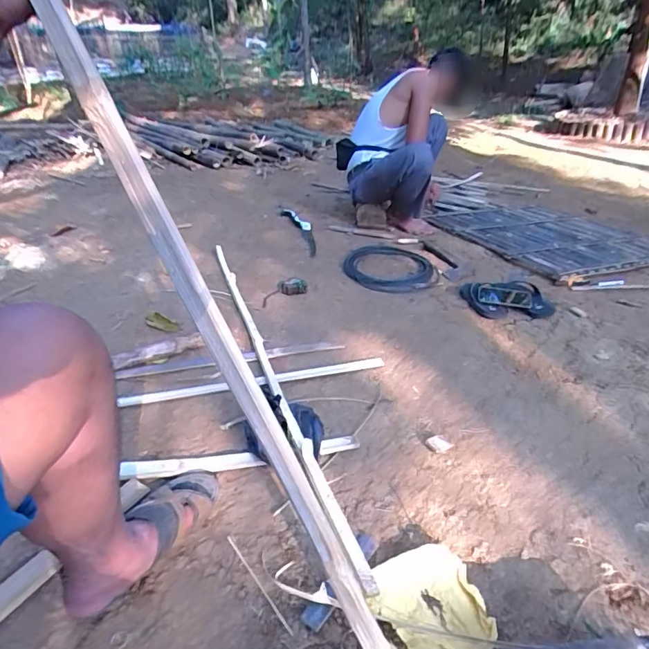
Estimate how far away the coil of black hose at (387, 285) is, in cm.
172.4
